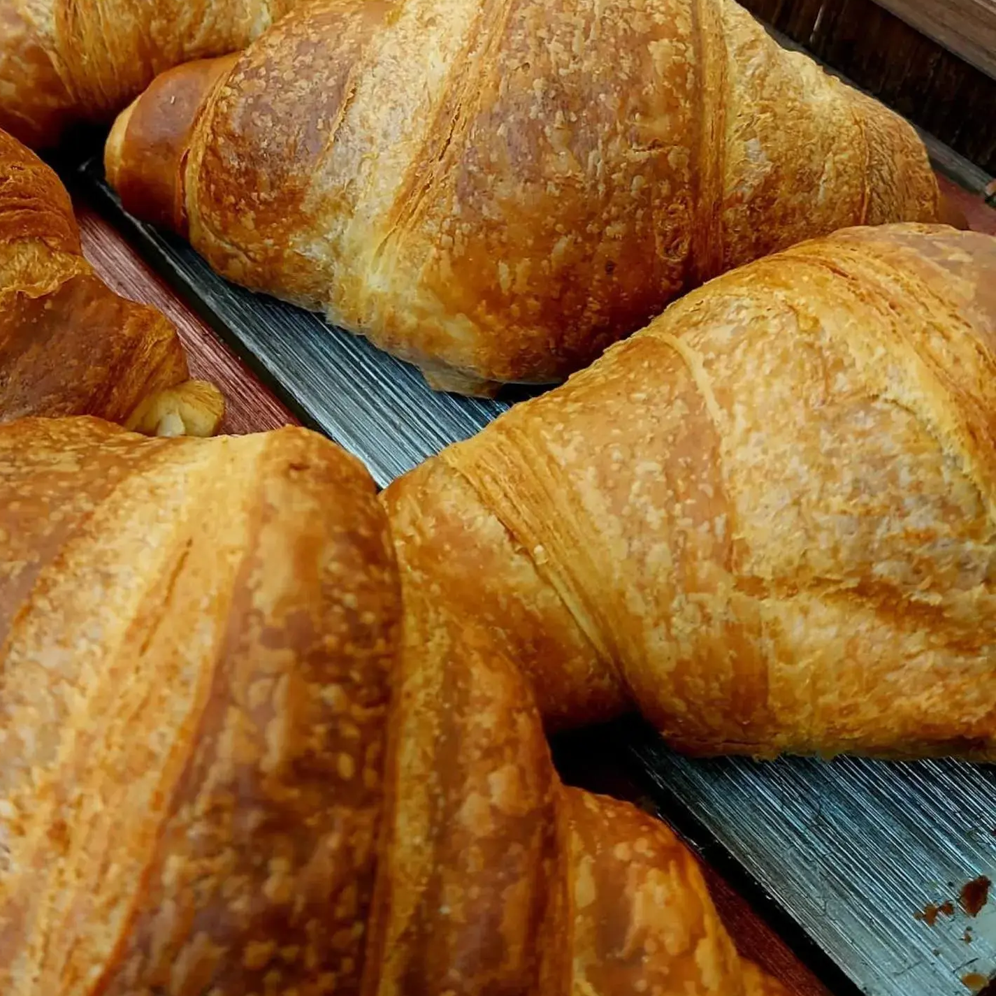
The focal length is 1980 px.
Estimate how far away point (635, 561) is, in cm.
32.2
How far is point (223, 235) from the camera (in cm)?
38.4
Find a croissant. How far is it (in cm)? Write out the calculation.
Pixel: (512, 155)
Opposite edges: (112, 184), (908, 126)
Span in pixels = √((908 - 112)² + (184 - 126)²) = 798 px
True span ≈ 14.5 cm
Distance from the camera = focal length · true span / span in pixels = 1980 · 14.5 / 798 = 36.0 cm
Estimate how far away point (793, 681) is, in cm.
31.8
